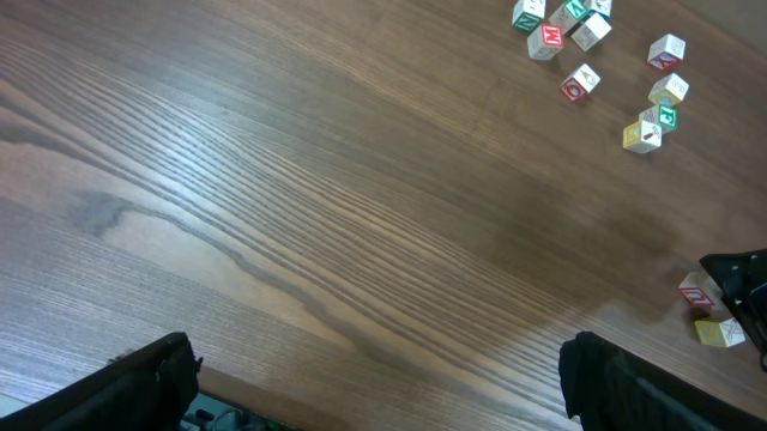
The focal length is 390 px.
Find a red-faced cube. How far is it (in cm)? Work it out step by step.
Position in the image: (547, 37)
Opposite edges: (527, 41), (563, 41)
Apparent size = 563 - 527 = 36 px
True size: about 4.3 cm
Distance = focal length * true size / apparent size = 390 * 4.3 / 36 = 46.6 cm
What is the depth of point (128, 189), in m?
0.38
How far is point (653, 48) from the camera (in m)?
0.54
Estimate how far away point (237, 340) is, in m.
0.37
